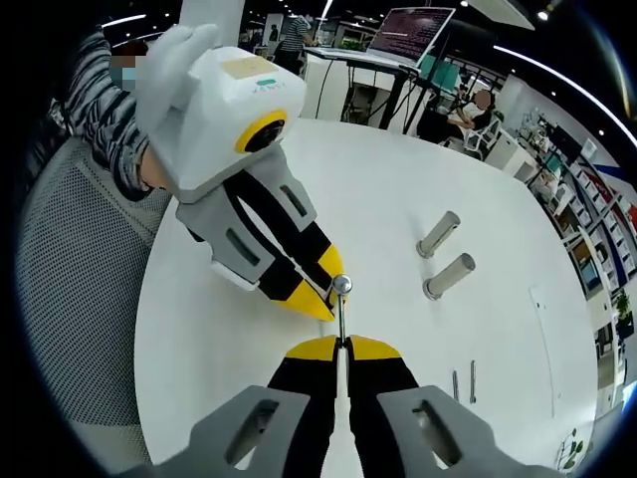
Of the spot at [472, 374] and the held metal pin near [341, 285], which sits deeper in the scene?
the spot at [472, 374]
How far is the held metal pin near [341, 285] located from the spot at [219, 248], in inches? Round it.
approximately 3in
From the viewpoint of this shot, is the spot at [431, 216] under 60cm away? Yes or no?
yes
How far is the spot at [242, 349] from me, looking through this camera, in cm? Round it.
approximately 15cm
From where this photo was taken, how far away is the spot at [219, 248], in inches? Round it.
approximately 4in
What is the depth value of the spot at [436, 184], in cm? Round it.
approximately 35cm
